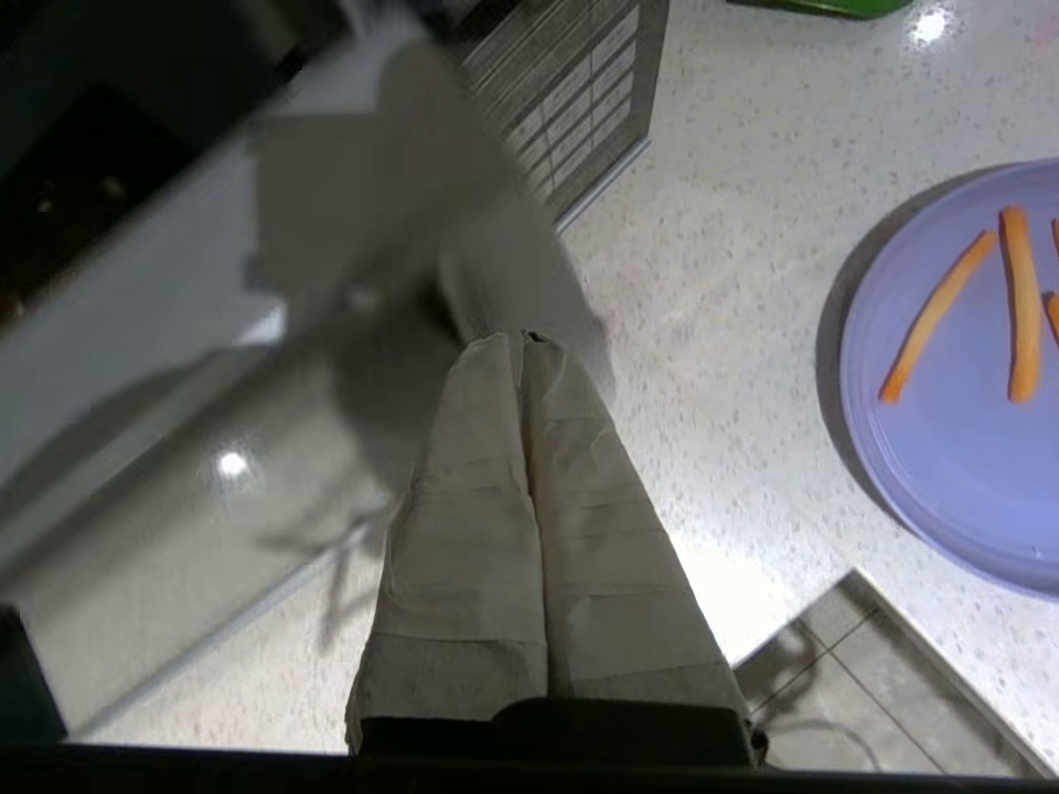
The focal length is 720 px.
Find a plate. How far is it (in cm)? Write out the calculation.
Location: (980, 461)
Endpoints: (995, 172), (995, 579)
Size in the image = 579 − 172 = 407 px
True size ≈ 19.0 cm
Depth = focal length × true size ÷ size in the image = 720 × 19.0 ÷ 407 = 33.6 cm
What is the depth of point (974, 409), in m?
0.34
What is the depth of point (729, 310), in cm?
36.4
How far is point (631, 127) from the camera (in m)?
0.32
